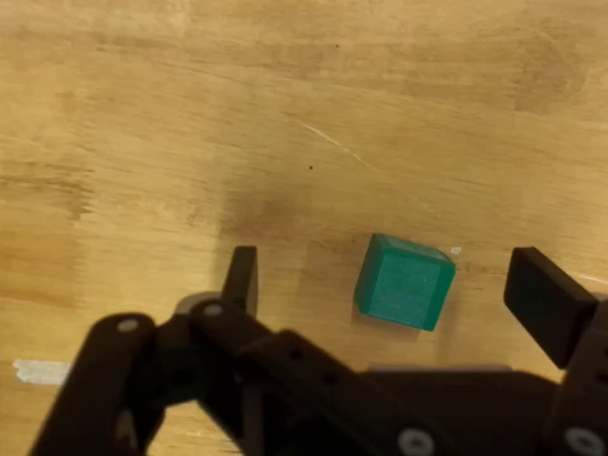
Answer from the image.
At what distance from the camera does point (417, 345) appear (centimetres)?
around 23.2 cm
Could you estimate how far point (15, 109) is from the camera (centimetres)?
around 20.4 cm
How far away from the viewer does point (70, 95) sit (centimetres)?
around 20.4 cm
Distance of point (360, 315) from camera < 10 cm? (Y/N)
N
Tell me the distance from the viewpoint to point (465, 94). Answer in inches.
around 8.1 in
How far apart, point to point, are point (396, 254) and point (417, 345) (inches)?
around 2.4 in
